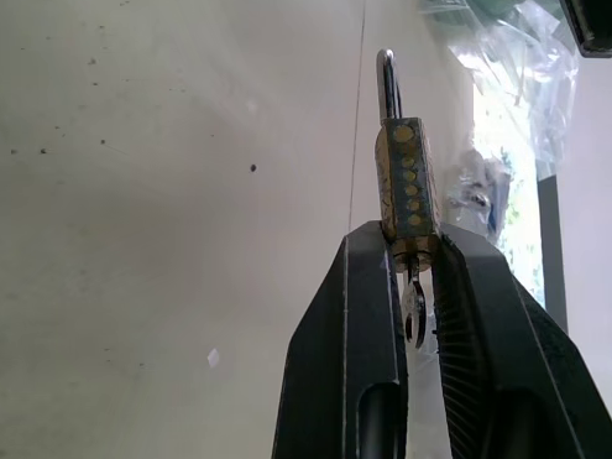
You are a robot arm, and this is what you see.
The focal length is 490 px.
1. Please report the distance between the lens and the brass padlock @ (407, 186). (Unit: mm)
93 millimeters.
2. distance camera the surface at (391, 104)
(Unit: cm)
10.9 centimeters.
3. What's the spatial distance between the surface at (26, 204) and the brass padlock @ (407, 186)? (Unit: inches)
3.3 inches.
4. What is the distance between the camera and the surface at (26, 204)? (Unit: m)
0.111 meters.
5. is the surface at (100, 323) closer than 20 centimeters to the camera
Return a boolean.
True
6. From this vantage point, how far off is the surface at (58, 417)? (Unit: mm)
114 millimeters.
